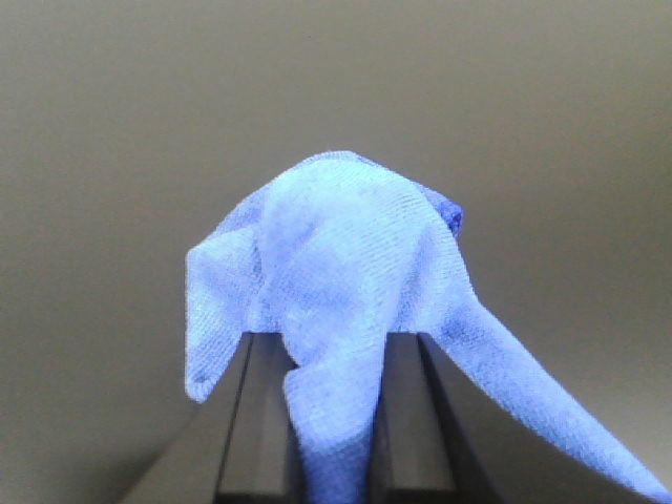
### From where this photo was taken, how far away is pixel (401, 218)?
11.9 cm.

### Pixel (443, 216) from pixel (84, 113), distance?
20.0 cm.

### Tell me which of pixel (369, 21) and pixel (126, 314) is more distant from the lens.
Pixel (369, 21).

### What's the camera's distance to pixel (539, 42)?
30.2 cm.

### Which of pixel (443, 216) and pixel (84, 113) is at the front, depth-wise?
Pixel (443, 216).

